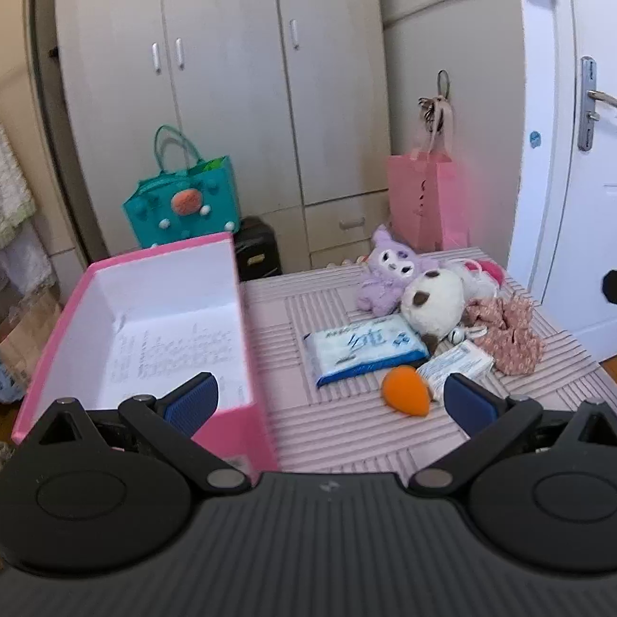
Which direction, right or left, in the image should the purple plush be carried to place it onto the floral scrunchie?
A. left B. right
B
Sliding the blue tissue pack toward the floral scrunchie? Push it left or right, as the camera sees it?
A. left B. right
B
Would the test x > width / 2 evaluate to true for the orange sponge?
A. yes B. no
A
Is it true that the orange sponge is anywhere but the right half of the image?
A. yes B. no
B
